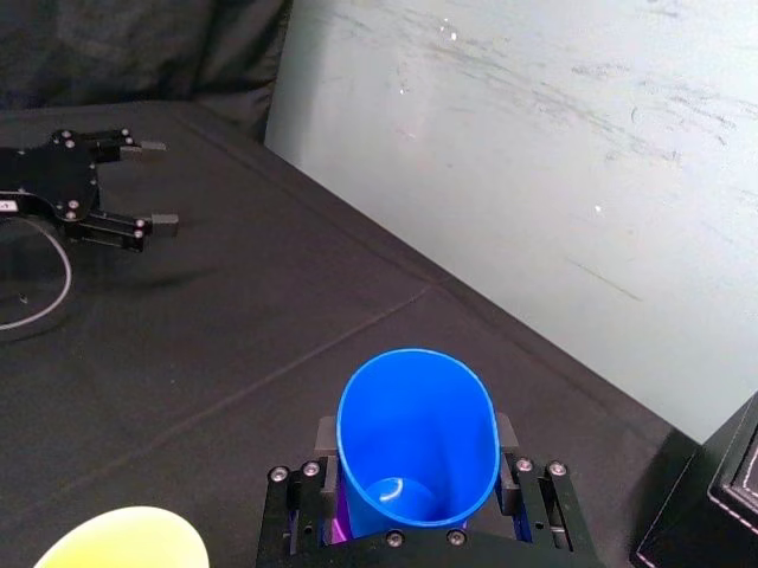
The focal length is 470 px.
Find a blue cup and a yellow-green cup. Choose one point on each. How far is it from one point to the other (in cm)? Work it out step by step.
Blue cup: at (417, 425), depth ≈ 19.1 cm
Yellow-green cup: at (133, 537), depth ≈ 19.2 cm
Difference in the image plane ≈ 12.7 cm
Depth difference = 19.2 - 19.1 = 0.1 cm
Distance = √(difference in the image plane² + depth difference²) = √(12.7² + 0.1²) = 12.7 cm
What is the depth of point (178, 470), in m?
0.29
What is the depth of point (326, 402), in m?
0.35
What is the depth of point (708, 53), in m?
0.51
